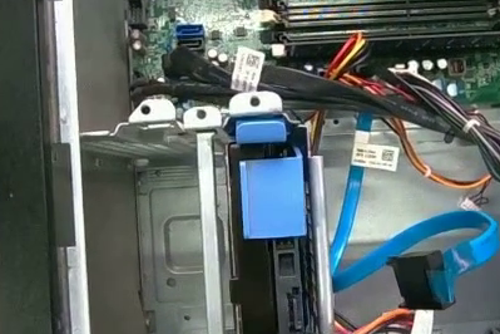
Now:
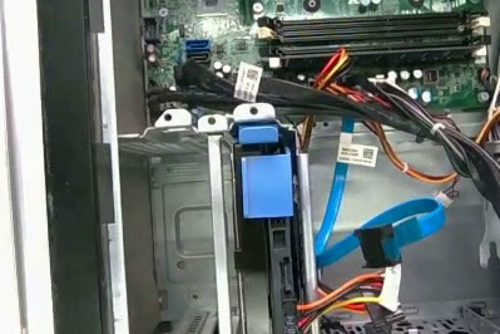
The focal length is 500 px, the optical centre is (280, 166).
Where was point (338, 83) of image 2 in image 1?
[353, 73]
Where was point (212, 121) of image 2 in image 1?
[202, 114]
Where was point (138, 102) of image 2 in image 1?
[121, 96]
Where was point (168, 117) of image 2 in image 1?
[146, 109]
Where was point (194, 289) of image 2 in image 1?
[186, 309]
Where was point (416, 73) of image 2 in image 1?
[441, 63]
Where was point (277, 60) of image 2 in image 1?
[281, 48]
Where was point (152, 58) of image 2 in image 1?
[137, 45]
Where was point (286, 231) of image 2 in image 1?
[295, 254]
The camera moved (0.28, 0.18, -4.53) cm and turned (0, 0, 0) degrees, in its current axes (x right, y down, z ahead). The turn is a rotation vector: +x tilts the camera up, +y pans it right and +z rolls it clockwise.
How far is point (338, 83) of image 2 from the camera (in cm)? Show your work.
In image 1: (353, 73)
Lens distortion: small
Without the rotation = (353, 73) rotated by (0, 0, 0) degrees = (353, 73)
Parallax in x = 353 - 338 = 15 px
Pixels from centre = 353 - 280 = 73 px
Depth = (focal length · move right - pixels from centre · move ahead) / parallax = (500 · 0.28 - 73 · (-4.53)) / 15 = (140 - (-330.69)) / 15 = 470.69 / 15 = 31.4 cm
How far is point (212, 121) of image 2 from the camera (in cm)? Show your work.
In image 1: (202, 114)
Lens distortion: small
Without the rotation = (202, 114) rotated by (0, 0, 0) degrees = (202, 114)
Parallax in x = 202 - 212 = -10 px
Pixels from centre = 202 - 280 = -78 px
Depth = (focal length · move right - pixels from centre · move ahead) / parallax = (500 · 0.28 - (-78) · (-4.53)) / (-10) = (140 - 353.34) / (-10) = -213.34 / (-10) = 21.3 cm
